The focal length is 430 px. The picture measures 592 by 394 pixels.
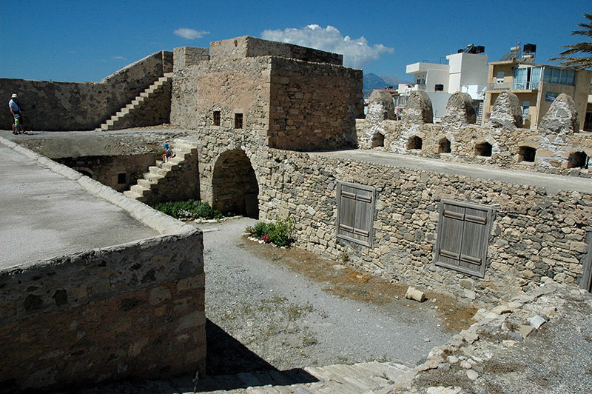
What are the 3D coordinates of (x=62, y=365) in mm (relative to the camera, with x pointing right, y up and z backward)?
(-1942, -1400, -3537)

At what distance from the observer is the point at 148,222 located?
454 centimetres

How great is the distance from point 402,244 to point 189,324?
608 centimetres

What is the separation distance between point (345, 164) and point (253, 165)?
3.44 meters

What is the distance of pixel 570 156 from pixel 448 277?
366cm

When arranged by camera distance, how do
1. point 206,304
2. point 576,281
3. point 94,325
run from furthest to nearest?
point 206,304
point 576,281
point 94,325

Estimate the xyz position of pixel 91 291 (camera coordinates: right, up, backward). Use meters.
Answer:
(-1.74, -0.80, -3.62)

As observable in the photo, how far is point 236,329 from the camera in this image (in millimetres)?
7527

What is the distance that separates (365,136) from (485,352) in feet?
29.8

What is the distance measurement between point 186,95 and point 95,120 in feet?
13.9

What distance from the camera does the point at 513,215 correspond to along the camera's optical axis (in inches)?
301

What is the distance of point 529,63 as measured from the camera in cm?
2684

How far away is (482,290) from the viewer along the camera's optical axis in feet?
26.8

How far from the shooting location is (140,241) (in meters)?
3.85

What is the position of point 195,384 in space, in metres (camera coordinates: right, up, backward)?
(-0.98, -1.82, -4.14)

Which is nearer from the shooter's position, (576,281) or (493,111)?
(576,281)

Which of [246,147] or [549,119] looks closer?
[549,119]

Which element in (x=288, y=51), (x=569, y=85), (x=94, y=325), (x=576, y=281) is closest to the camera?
(x=94, y=325)

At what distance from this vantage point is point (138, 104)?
19172 mm

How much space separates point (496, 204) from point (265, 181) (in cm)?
638

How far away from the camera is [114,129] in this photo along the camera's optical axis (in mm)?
18516

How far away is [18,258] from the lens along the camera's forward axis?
11.4 feet

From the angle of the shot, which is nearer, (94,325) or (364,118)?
(94,325)
